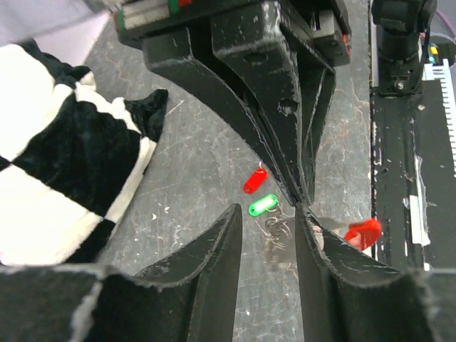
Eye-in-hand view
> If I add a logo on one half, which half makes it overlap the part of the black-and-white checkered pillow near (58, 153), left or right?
left
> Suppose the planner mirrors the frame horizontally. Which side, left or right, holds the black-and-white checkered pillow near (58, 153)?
right
